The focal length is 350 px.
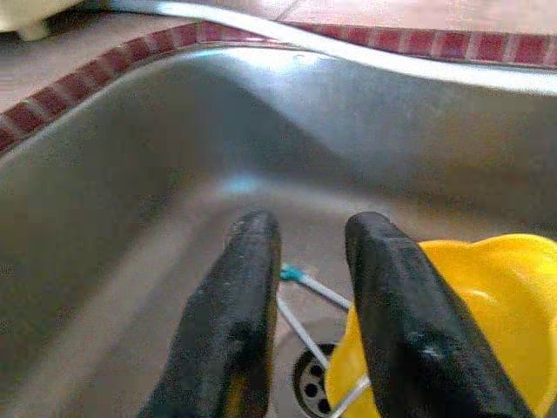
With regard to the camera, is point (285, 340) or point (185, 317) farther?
point (285, 340)

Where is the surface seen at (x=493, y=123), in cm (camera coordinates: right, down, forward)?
(12.6, -4.7, 20.1)

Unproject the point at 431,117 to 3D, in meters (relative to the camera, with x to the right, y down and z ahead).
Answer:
(0.096, -0.054, 0.218)

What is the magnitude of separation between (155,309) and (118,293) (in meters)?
0.03

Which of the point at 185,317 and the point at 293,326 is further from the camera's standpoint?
the point at 293,326

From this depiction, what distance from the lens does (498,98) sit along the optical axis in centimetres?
18.9

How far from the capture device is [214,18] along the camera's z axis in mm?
249

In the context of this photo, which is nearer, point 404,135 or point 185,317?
point 185,317

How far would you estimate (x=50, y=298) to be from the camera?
0.24 m

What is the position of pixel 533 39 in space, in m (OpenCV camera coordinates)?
(0.142, -0.091, 0.193)

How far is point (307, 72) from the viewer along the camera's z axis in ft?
0.77

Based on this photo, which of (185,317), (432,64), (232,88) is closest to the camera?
(185,317)

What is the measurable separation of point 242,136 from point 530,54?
0.20 metres

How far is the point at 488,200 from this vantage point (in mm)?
240

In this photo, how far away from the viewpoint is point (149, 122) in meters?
0.28

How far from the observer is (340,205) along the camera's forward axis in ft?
0.98

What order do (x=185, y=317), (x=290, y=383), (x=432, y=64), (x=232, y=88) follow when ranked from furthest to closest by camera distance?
(x=232, y=88), (x=290, y=383), (x=432, y=64), (x=185, y=317)

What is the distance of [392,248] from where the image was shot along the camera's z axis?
0.07m

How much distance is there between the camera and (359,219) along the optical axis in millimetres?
93

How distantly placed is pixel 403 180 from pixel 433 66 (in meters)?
0.09

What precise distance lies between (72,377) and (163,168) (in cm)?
16.8

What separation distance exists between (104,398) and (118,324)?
0.166ft

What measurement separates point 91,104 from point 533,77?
0.27 metres
